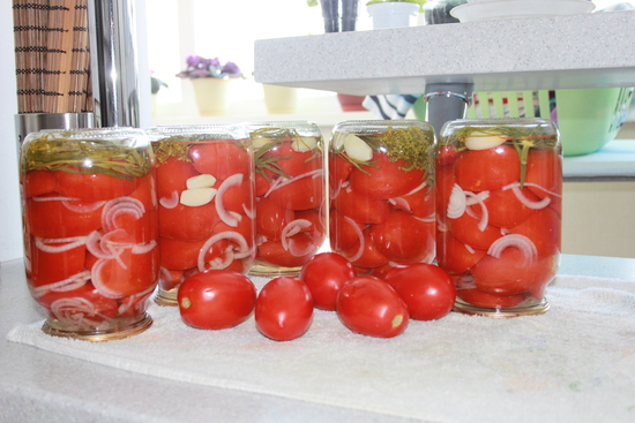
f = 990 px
[request] If you stretched a string from the folded cloth at column 389, row 105 straight to the red tomato at column 512, row 272, how long would it be? Tell me briefly.
[reply] About 1426 mm, straight-line.
[request] how far is the spot at column 268, row 227 from the onion slice at column 219, row 199 in real life
Tell me briefly.
[reply] Just about 119 mm.
[request] Please report the distance between the lens and the folded cloth at column 389, row 105. Tell me briefly.
[reply] Maybe 2269 mm.
[request] i need the depth for the onion slice at column 219, row 199
Tell me briefly.
[reply] Close to 920 mm.
[request] Depth ordering question: the spot at column 121, row 246 in front of the spot at column 268, row 227 relative to the camera?
[reply] Yes
[request] How far does the red tomato at column 512, row 272 lie from the point of view of this shot? Tell me briefly.
[reply] 874 mm or so.
[request] Find the distance between the spot at column 462, row 193 and the camera. Tell me briefly.
[reply] 881 mm from the camera.
